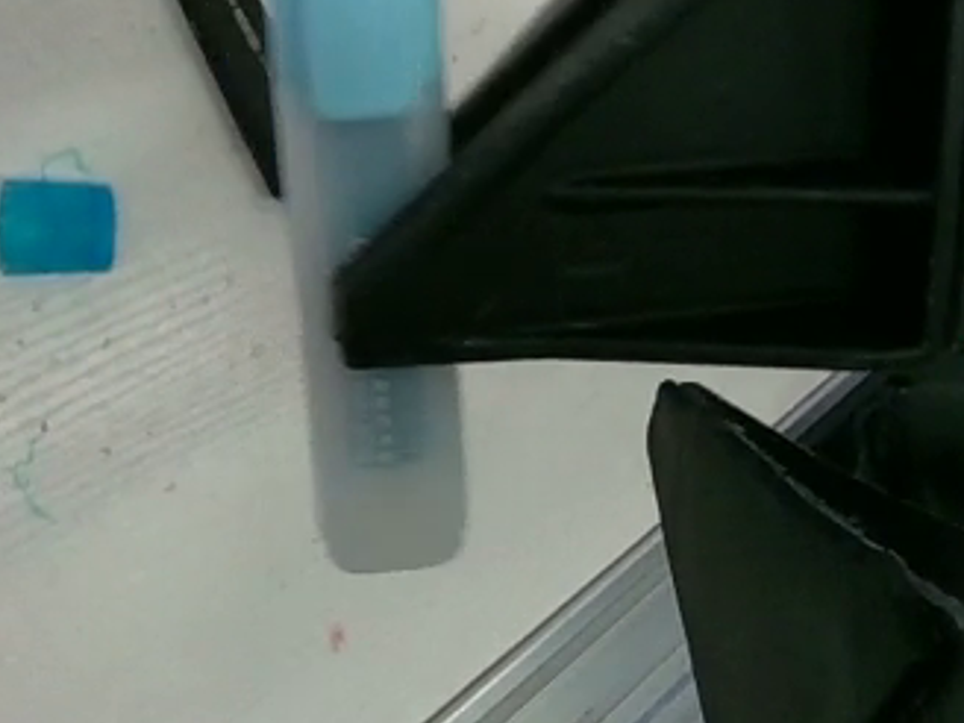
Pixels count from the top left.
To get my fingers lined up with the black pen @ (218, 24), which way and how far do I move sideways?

Laterally, the black pen @ (218, 24) lies away from the gripper tips by 4.3 cm to the left.

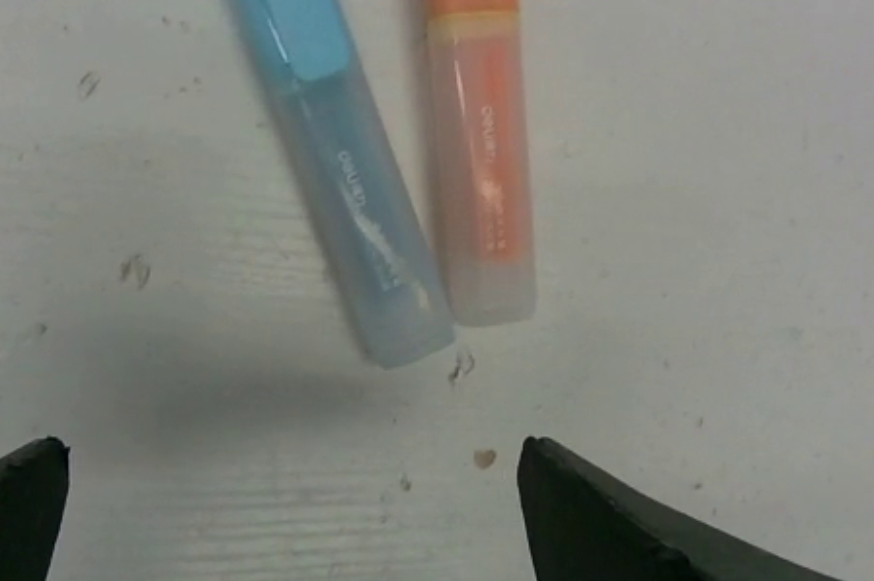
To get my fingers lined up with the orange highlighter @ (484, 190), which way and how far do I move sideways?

Laterally, the orange highlighter @ (484, 190) lies away from the gripper tips by 4.4 cm to the right.

